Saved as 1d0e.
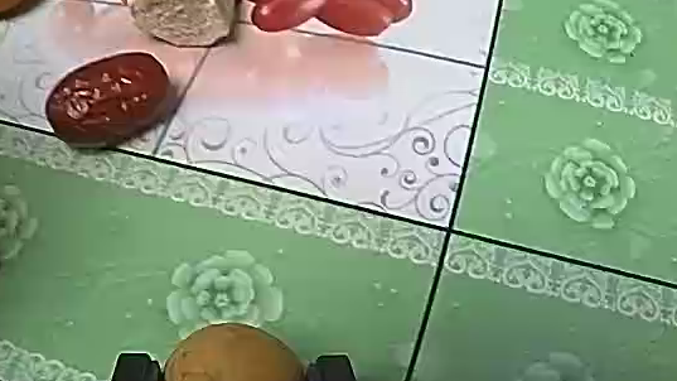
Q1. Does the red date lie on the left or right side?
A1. left

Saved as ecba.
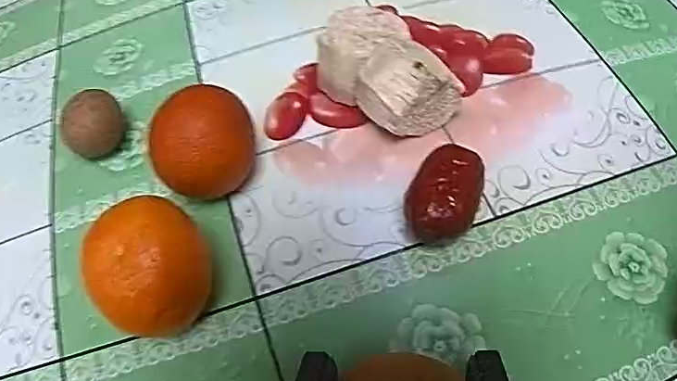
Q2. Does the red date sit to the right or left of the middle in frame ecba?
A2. right

